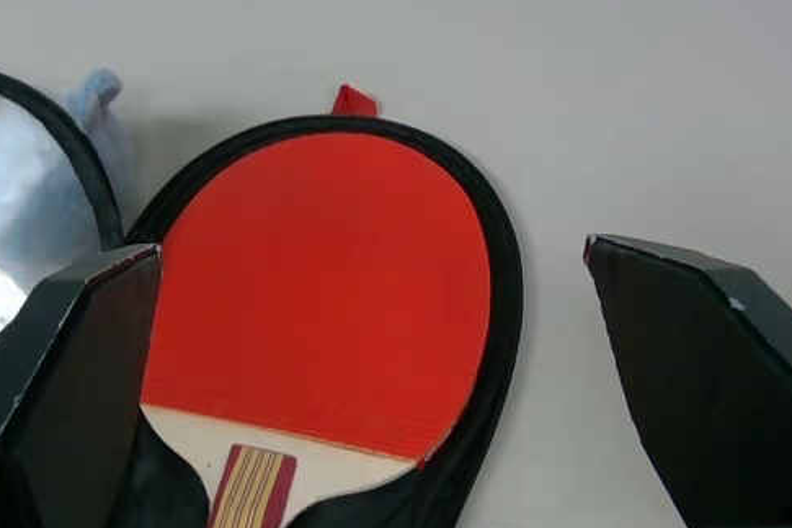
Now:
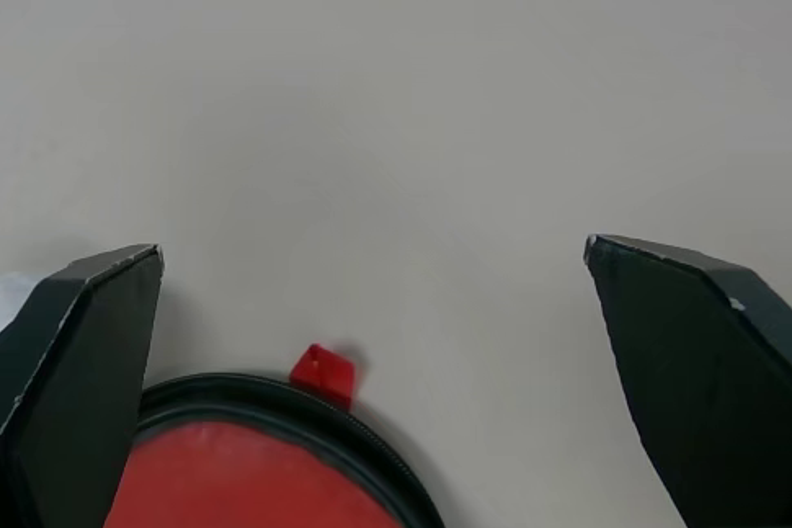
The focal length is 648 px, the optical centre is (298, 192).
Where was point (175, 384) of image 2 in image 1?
hidden
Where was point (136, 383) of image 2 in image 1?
on the gripper
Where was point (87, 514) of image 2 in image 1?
on the gripper
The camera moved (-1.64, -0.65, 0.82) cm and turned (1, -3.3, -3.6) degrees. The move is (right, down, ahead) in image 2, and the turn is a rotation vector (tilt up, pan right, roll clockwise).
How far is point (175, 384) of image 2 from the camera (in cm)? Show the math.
Same point in image 1: hidden, so can't triangulate
Depth ~ 24.2 cm
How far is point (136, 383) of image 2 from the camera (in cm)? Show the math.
Same point in image 1: it moves with the camera, so can't triangulate
Depth ~ 9.0 cm
